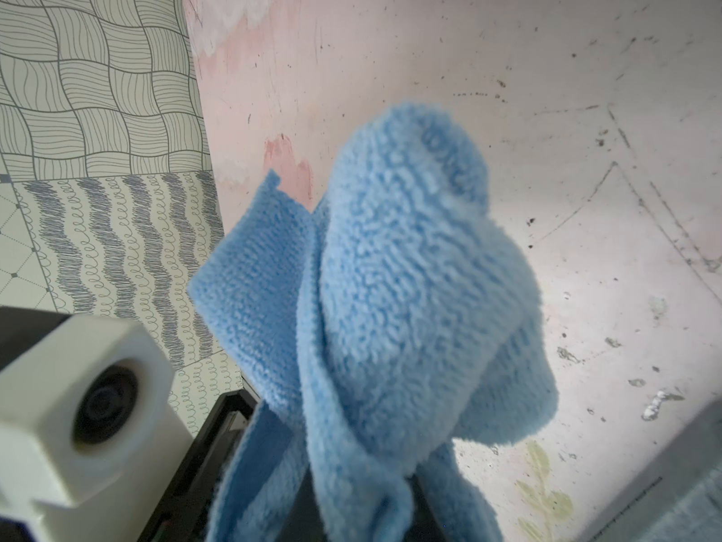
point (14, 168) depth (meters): 0.417
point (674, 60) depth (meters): 0.124
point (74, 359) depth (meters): 0.069
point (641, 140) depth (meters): 0.137
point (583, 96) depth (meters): 0.147
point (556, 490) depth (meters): 0.207
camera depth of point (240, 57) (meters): 0.373
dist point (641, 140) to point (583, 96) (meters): 0.032
